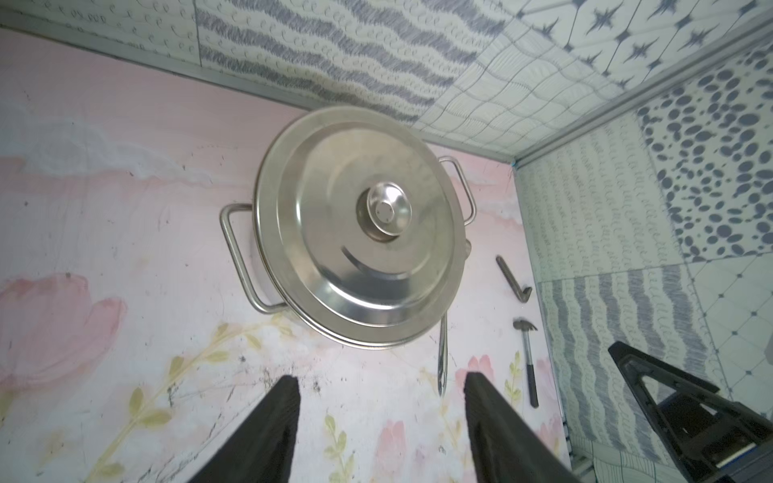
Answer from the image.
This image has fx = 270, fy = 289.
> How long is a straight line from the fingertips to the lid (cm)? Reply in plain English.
From the end effector fingertips to the lid it is 19.1 centimeters.
